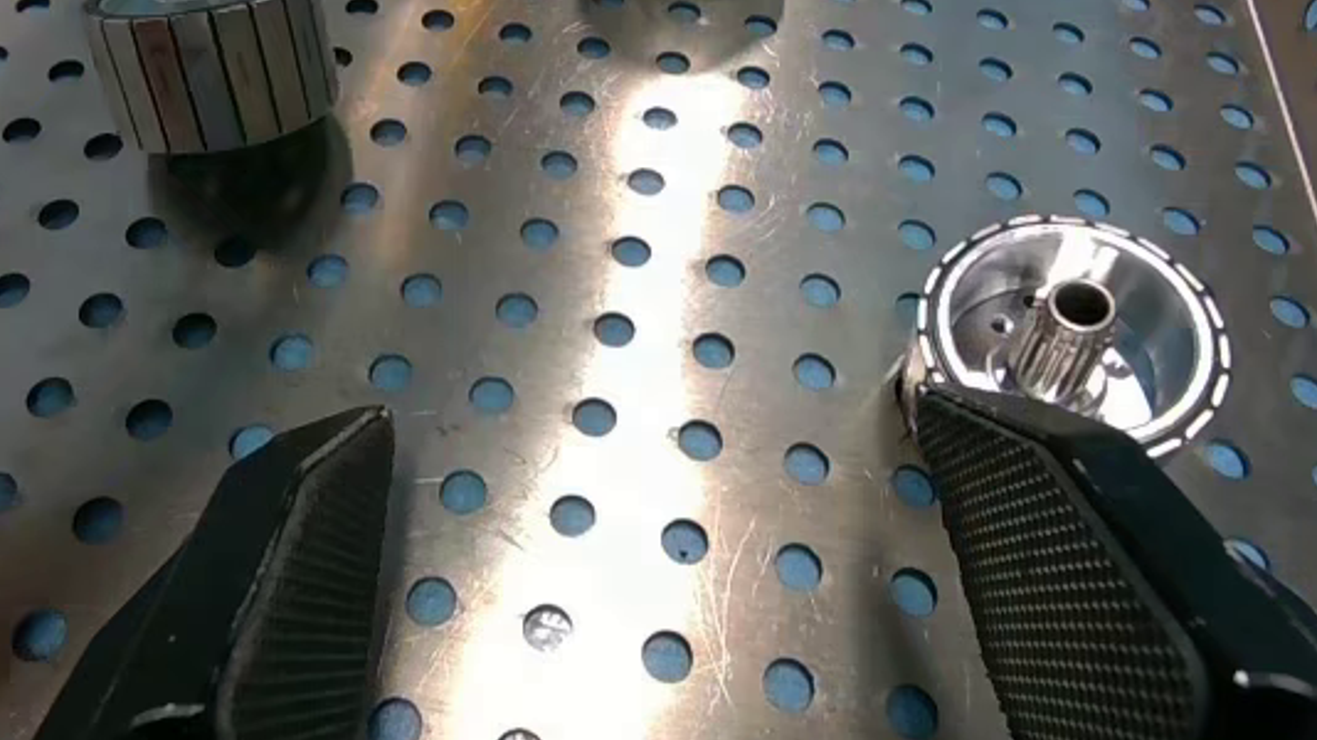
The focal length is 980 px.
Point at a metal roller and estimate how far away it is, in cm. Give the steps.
Position in the image: (213, 55)
Opposite edges: (101, 74), (324, 30)
Size in pixels = sqrt((324 - 101)**2 + (74 - 30)**2) = 227 px
Actual size ~ 3.4 cm
Depth = focal length * actual size / size in pixels = 980 * 3.4 / 227 = 14.7 cm
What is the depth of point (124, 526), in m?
0.126
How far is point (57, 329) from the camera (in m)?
0.143
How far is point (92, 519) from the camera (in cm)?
12.8
